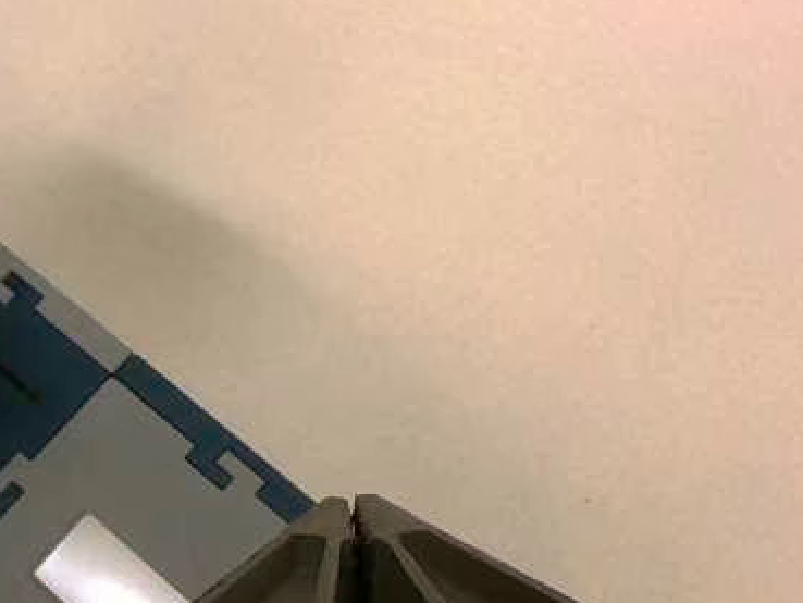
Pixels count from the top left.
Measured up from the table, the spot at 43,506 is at 8.6cm.
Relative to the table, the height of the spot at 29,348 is 8.8cm.
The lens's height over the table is 36.8cm.
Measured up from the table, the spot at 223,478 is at 8.6cm.
